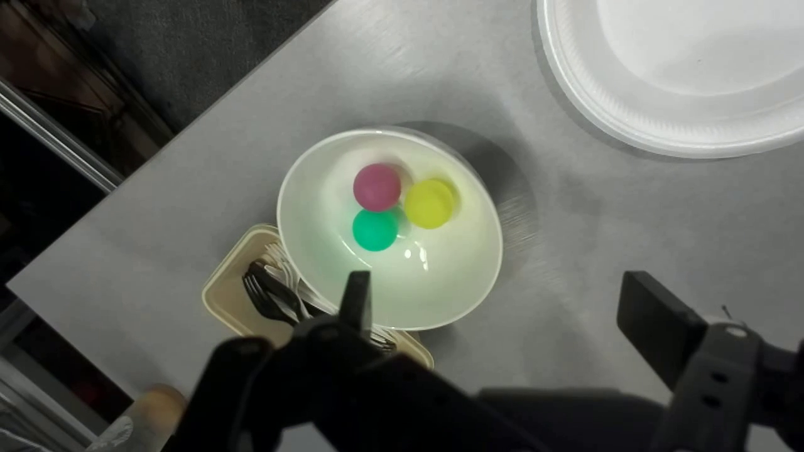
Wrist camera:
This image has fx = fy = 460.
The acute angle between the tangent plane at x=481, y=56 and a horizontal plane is 0°.
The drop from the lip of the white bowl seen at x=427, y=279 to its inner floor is 6.3 centimeters.
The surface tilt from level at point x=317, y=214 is 66°.
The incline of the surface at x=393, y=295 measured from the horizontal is 65°.
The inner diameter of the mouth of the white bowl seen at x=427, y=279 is 16.8 centimeters.
